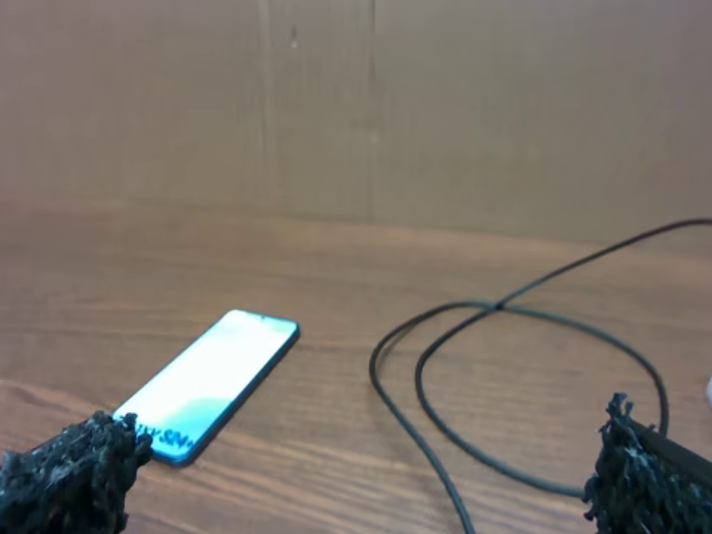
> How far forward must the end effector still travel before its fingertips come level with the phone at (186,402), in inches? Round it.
About 8 inches, forward only.
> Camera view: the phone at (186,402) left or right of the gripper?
For the phone at (186,402), it's left.
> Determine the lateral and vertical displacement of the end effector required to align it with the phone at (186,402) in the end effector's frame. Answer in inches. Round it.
The gripper should go 5 inches left and 6 inches down.
